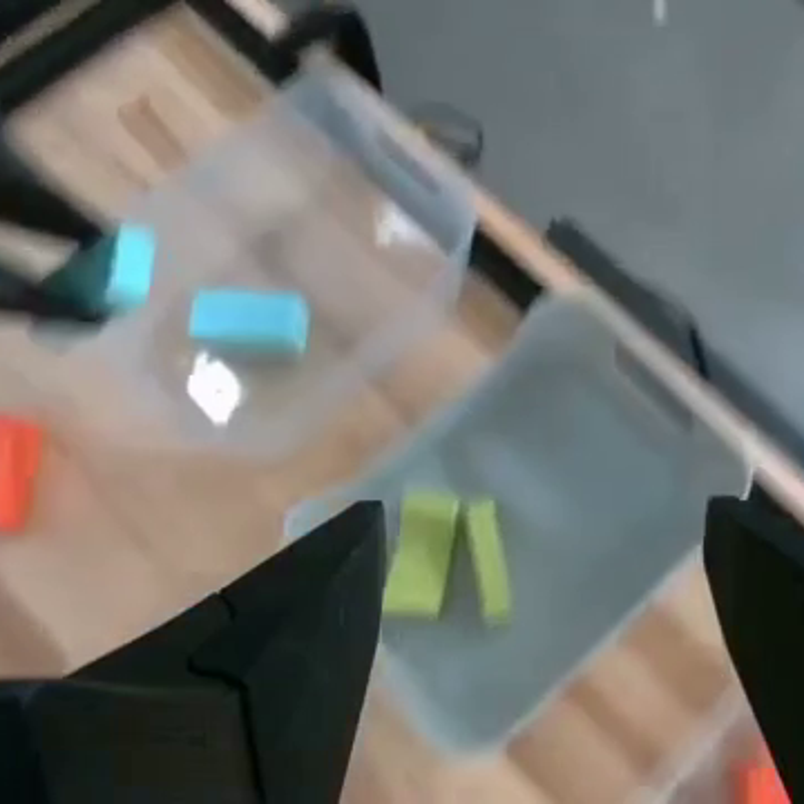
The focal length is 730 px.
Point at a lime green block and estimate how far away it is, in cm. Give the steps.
Pixel: (414, 592)
Opposite edges: (410, 615), (435, 493)
Apparent span = sqrt((435 - 410)^2 + (615 - 493)^2) = 125 px
True span ≈ 6.5 cm
Depth = focal length * true span / apparent span = 730 * 6.5 / 125 = 38.0 cm
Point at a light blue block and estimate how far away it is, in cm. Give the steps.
Pixel: (240, 320)
Opposite edges: (190, 317), (306, 325)
Apparent span = sqrt((306 - 190)^2 + (325 - 317)^2) = 116 px
True span ≈ 6.6 cm
Depth = focal length * true span / apparent span = 730 * 6.6 / 116 = 41.5 cm
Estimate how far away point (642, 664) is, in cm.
39.4
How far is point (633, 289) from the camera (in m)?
0.85
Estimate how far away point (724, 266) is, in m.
1.44
